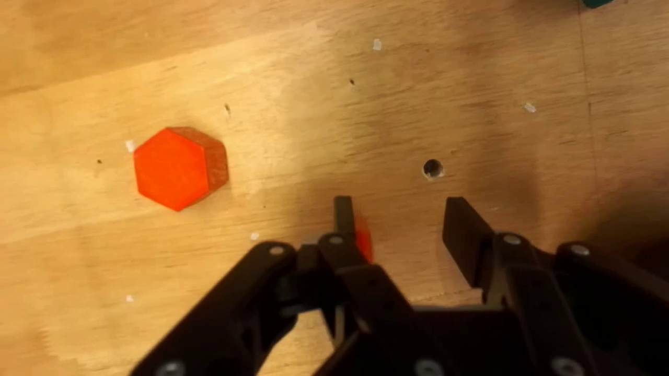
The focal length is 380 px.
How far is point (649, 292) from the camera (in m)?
0.100
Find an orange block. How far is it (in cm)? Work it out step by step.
Position in the image: (180, 157)
Opposite edges: (137, 188), (222, 143)
Size in pixels = √((222 - 137)² + (188 - 143)²) = 96 px
Physical size ≈ 4.5 cm
Depth = focal length · physical size / size in pixels = 380 · 4.5 / 96 = 17.8 cm
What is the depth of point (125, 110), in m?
0.202
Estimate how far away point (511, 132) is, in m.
0.194
